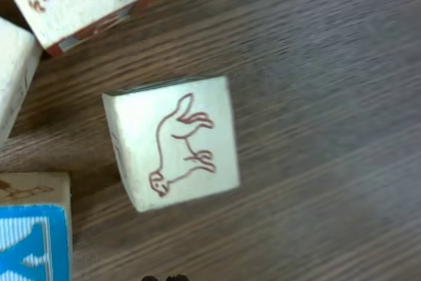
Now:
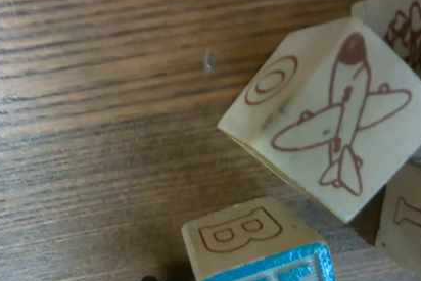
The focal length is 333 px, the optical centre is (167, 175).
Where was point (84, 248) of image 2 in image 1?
out of view
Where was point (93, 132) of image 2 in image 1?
out of view
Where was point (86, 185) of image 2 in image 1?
out of view
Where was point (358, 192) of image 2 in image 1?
out of view
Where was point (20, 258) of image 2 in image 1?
out of view
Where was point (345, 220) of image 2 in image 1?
out of view
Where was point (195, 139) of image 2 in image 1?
out of view
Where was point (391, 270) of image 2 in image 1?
hidden
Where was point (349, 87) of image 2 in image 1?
out of view
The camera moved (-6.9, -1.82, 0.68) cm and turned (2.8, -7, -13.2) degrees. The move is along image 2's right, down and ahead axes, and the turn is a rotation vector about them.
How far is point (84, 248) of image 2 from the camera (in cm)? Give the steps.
In image 1: out of view, so can't triangulate
Depth by eye ~ 10.0 cm
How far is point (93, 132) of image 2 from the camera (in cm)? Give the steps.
In image 1: out of view, so can't triangulate
Depth by eye ~ 9.1 cm
